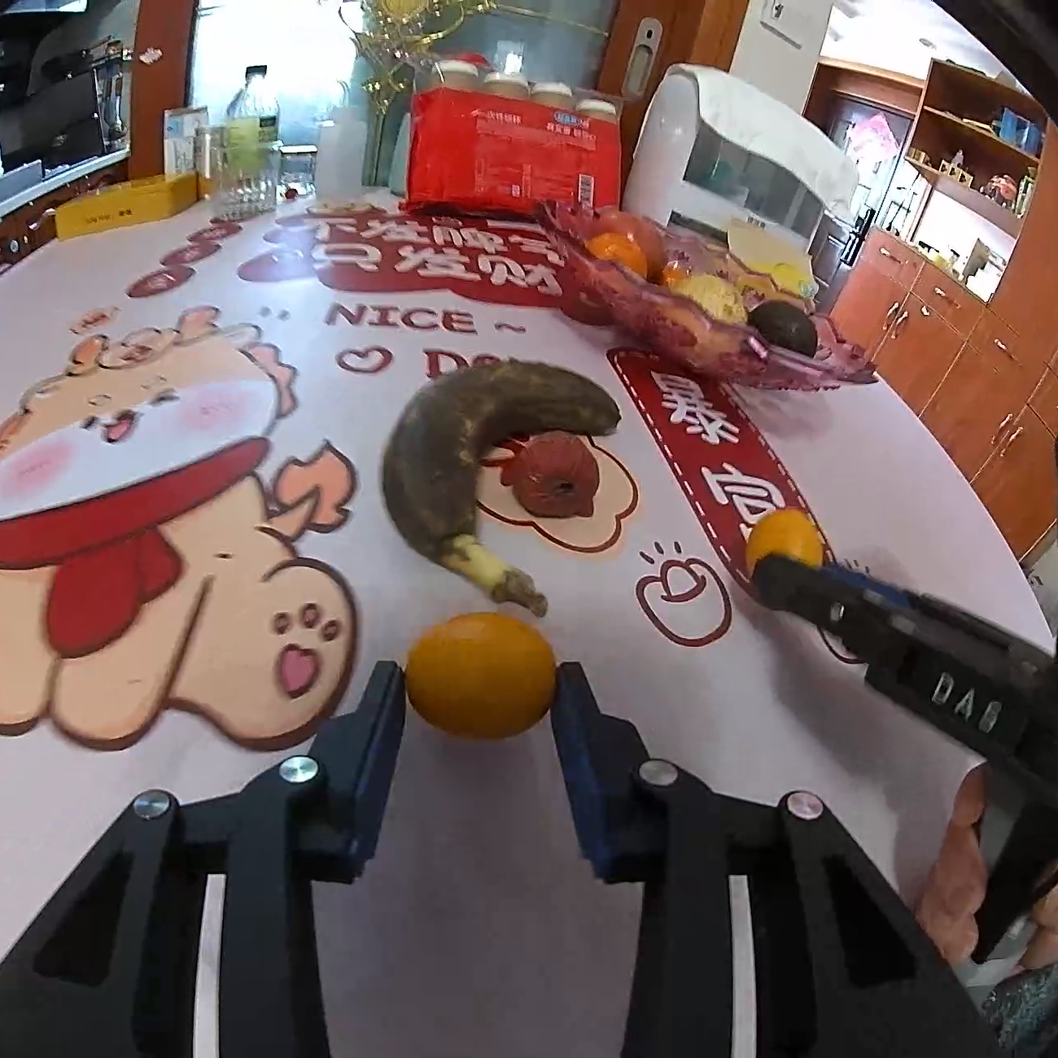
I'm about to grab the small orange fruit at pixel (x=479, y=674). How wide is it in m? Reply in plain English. About 0.034 m.
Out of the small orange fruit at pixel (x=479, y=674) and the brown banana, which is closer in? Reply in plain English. It looks like the small orange fruit is nearer.
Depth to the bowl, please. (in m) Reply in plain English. Roughly 0.239 m.
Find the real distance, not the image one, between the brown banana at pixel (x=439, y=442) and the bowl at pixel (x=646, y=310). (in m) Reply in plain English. Estimated: 0.160 m.
